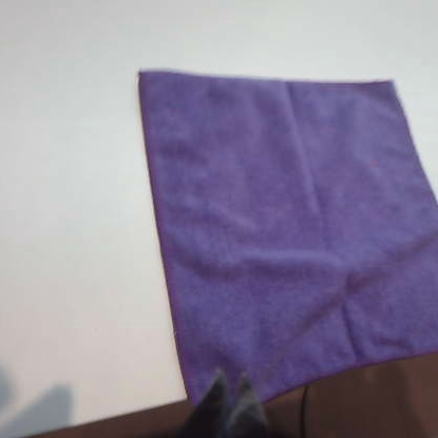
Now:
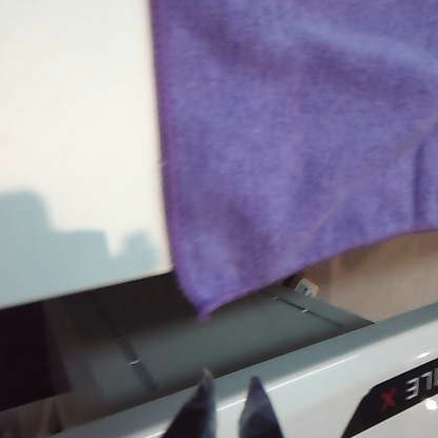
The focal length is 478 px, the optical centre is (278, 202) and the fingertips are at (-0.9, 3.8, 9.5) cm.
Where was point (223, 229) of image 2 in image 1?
[214, 367]
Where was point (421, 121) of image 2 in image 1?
[328, 288]
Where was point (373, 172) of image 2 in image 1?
[311, 325]
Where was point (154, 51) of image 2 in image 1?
[165, 278]
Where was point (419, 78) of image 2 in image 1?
[319, 265]
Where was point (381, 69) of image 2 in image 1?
[294, 264]
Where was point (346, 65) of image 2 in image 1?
[273, 266]
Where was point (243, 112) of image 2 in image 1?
[217, 300]
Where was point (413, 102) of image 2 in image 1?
[319, 279]
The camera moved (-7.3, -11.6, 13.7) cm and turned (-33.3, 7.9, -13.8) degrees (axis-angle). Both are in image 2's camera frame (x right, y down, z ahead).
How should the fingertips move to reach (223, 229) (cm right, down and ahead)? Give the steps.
Same point in image 1: (214, 367)
Lens distortion: small
Without the rotation = (214, 367) rotated by (33.3, -7.9, 13.8) degrees = (141, 54)
Parallax in y = 54 - 229 = -175 px
Pixels from centre = 54 - 202 = -148 px
Depth = (focal length × move down - pixels from centre × move ahead) / parallax = (478 × (-11.6) - (-148) × 13.7) / (-175) = (-5544.8 - (-2027.6)) / (-175) = -3517.2 / (-175) = 20.1 cm
Right of the camera = (x - centre x) × depth / focal length = (223 - 278) × 20.1 / 478 = -2.3 cm
Down from the camera = (y - centre y) × depth / focal length = (229 - 202) × 20.1 / 478 = 1.1 cm
From the fingertips = (right, down, depth) - fingertips = (-2.3, 1.1, 20.1) - (-0.9, 3.8, 9.5) = (-1.4, -2.7, 10.6) cm
Would closing now pinch that exact spot? no
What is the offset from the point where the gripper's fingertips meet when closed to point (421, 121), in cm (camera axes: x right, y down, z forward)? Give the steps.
Same point in image 1: (328, 288)
Lens distortion: small
Without the rotation = (328, 288) rotated by (33.3, -7.9, 13.8) degrees = (274, 3)
Parallax in x = 274 - 421 = -147 px
Pixels from centre = 274 - 278 = -4 px
Depth = (focal length × move right - pixels from centre × move ahead) / parallax = (478 × (-7.3) - (-4) × 13.7) / (-147) = (-3489.4 - (-54.8)) / (-147) = -3434.6 / (-147) = 23.4 cm
Right of the camera = (x - centre x) × depth / focal length = (421 - 278) × 23.4 / 478 = 7.0 cm
Down from the camera = (y - centre y) × depth / focal length = (121 - 202) × 23.4 / 478 = -4.0 cm
From the fingertips = (right, down, depth) - fingertips = (7.0, -4.0, 23.4) - (-0.9, 3.8, 9.5) = (7.9, -7.8, 13.9) cm
Would closing now pinch that exact spot? no
